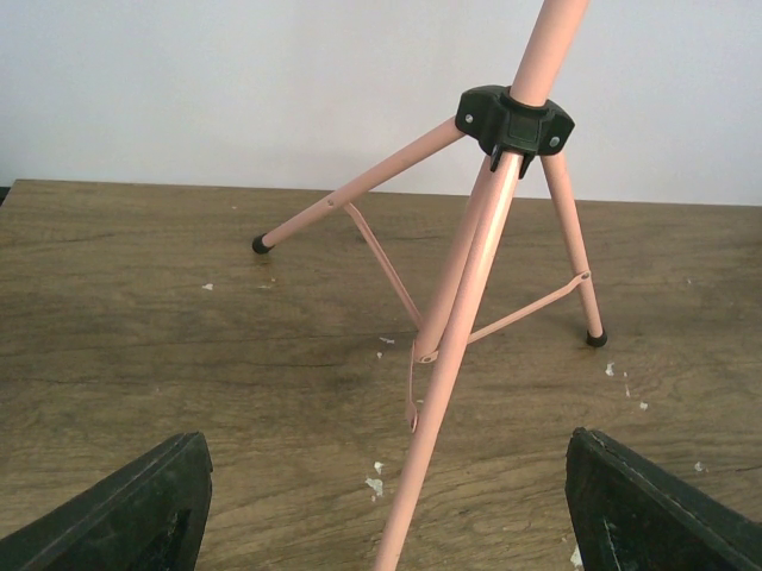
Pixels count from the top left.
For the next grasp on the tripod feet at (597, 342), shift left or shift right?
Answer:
right
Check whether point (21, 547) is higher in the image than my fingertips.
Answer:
no
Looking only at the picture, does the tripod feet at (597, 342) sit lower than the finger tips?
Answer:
no
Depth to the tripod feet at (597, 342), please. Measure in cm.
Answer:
48.5 centimeters
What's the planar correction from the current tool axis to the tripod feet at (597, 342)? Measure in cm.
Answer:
22.0 centimeters to the right and 18.2 centimeters down
